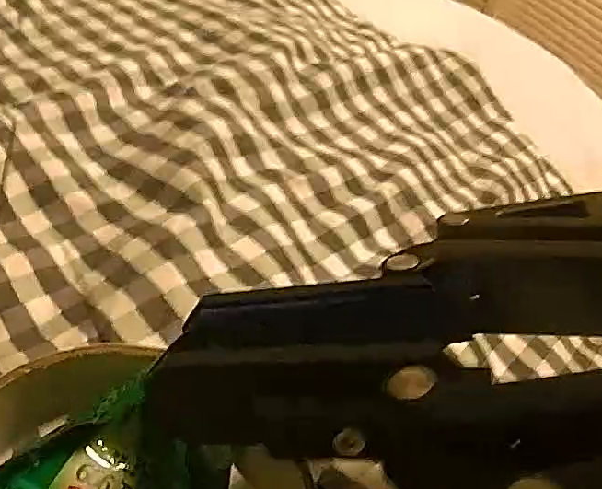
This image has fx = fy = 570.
1. is the surface at (319, 161) further away than 400mm from cam
Return JSON.
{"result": false}
2. Calculate the distance from the surface at (468, 171) to the surface at (312, 224). Answer in millimeters. Return JSON.
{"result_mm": 123}
3. distance from camera to the surface at (358, 301)? Answer in millimeters. Return JSON.
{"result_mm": 112}
4. Estimate the distance between the camera and the surface at (468, 171). Answer in millimeters. Return JSON.
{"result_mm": 310}
5. Okay, the surface at (493, 203) versus the surface at (433, 329): which one's closer to the camera? Return JSON.
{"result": "surface at (433, 329)"}
6. Need depth of the surface at (312, 224) from the camera. Answer in millimeters. Return JSON.
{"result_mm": 234}
7. Can you tell how far the surface at (64, 96) is from the camera? Answer in millimeters. Return JSON.
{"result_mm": 248}
